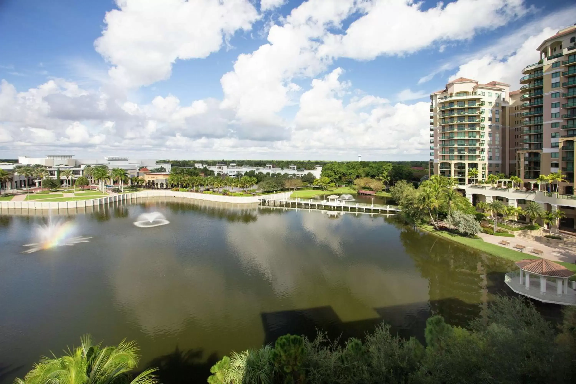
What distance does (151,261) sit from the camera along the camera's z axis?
101 ft

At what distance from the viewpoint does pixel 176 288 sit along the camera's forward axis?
24188 mm

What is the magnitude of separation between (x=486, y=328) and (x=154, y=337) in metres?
17.3

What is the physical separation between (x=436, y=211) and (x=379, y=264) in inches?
727

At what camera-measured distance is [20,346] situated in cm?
1714

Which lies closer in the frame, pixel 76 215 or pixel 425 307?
pixel 425 307

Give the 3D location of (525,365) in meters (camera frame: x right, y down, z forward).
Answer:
(6.27, 4.58, 7.98)

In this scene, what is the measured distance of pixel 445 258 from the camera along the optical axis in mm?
31750

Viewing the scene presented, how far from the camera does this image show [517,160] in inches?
2127

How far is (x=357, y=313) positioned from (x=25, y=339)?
20.2 m

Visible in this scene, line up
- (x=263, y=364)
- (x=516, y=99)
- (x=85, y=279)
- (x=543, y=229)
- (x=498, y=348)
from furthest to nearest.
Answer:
(x=516, y=99)
(x=543, y=229)
(x=85, y=279)
(x=263, y=364)
(x=498, y=348)

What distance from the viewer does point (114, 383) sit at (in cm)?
746

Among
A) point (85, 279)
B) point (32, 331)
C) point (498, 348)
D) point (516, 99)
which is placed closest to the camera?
point (498, 348)

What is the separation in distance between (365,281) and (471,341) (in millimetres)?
15500

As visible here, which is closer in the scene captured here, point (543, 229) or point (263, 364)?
point (263, 364)

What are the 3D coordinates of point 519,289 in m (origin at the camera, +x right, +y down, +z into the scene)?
(16.64, 7.02, 21.69)

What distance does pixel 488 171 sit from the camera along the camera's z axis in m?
59.7

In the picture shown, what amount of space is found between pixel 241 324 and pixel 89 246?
2724 cm

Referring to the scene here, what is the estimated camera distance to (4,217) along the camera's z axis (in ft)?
182

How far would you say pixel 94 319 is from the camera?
19.6m

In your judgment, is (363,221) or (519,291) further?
(363,221)

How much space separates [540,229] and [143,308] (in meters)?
44.3

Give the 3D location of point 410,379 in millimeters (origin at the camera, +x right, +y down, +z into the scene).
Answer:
(3860, 5916, 9500)
